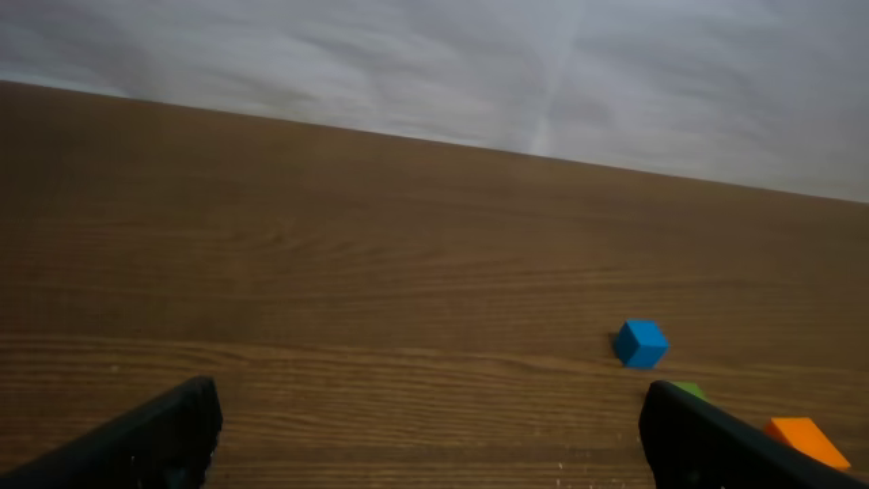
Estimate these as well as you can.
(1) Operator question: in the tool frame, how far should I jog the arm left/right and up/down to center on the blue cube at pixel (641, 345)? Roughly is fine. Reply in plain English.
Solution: To line the gripper up with the blue cube at pixel (641, 345) in its own frame, it should move 15 cm to the right and 15 cm down.
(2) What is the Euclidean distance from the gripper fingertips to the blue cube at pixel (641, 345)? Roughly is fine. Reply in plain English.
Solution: 30 cm from the fingertips.
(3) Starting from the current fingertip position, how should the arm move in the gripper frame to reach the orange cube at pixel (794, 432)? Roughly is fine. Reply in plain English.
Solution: The orange cube at pixel (794, 432) is 19 cm to the right, 12 cm down and 11 cm forward.
